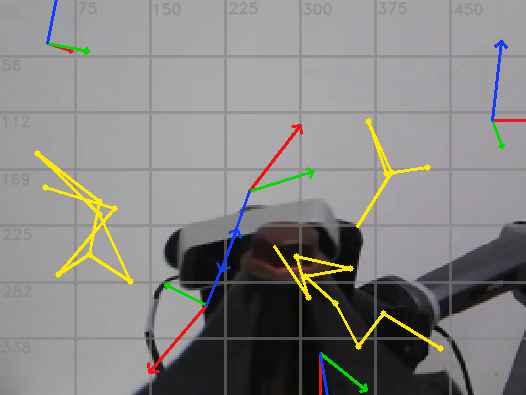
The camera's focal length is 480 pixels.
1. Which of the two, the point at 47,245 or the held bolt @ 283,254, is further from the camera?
the point at 47,245
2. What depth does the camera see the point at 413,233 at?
27.5 inches
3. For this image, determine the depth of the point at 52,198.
28.3 inches
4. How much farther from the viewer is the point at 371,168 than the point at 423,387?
23.9 inches
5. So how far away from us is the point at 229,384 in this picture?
2.8 inches
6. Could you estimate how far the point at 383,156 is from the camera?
26.6 inches
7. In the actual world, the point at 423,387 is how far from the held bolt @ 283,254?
1.6 inches
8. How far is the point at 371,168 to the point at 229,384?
24.9 inches
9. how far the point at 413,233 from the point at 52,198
20.7 inches
